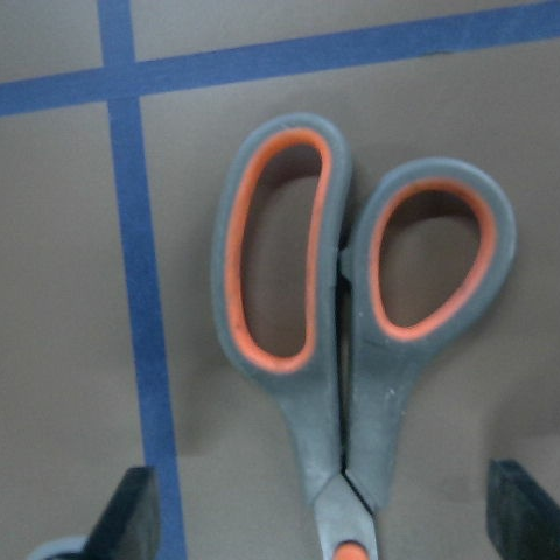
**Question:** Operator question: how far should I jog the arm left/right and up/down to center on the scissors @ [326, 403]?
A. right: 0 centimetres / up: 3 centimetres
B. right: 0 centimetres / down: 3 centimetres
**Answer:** A. right: 0 centimetres / up: 3 centimetres

